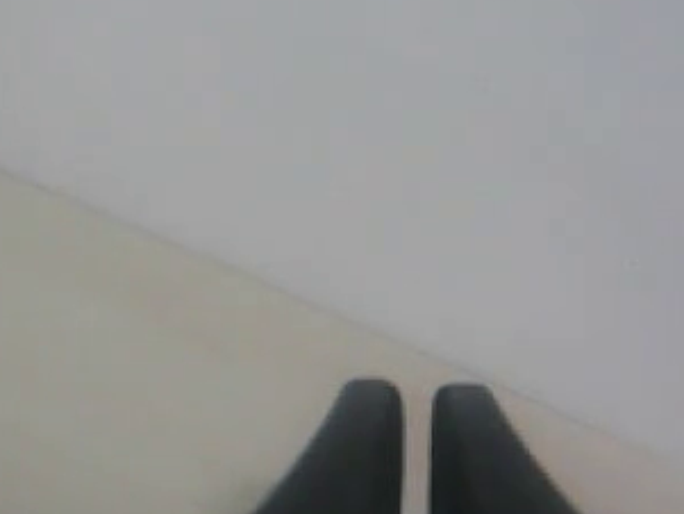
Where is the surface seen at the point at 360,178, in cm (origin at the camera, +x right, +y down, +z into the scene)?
(1.0, -4.4, 62.1)

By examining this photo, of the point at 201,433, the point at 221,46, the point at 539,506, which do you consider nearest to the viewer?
the point at 539,506

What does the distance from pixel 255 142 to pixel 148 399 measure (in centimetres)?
16.4

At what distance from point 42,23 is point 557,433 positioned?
0.371m

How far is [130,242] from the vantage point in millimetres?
642

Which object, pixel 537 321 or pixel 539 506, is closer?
pixel 539 506

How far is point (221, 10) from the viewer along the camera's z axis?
588mm

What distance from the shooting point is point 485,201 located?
0.618 meters

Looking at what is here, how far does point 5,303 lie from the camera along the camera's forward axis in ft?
1.782

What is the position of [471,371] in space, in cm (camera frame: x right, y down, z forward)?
(7.8, 6.9, 66.8)

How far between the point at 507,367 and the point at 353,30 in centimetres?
22.2

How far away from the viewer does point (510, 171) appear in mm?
608

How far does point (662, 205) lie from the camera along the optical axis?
23.89 inches

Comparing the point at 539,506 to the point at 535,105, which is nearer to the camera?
the point at 539,506

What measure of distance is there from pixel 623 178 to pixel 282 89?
0.192m

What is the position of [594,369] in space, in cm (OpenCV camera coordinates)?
(15.0, 6.7, 65.9)

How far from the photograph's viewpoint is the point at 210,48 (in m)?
0.598

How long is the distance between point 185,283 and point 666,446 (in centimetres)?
30.8

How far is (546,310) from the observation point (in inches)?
25.36

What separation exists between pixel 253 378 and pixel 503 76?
0.669ft

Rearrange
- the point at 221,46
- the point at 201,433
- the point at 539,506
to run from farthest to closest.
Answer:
the point at 221,46 → the point at 201,433 → the point at 539,506

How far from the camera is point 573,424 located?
68.1 cm

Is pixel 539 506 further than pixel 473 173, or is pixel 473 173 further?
pixel 473 173
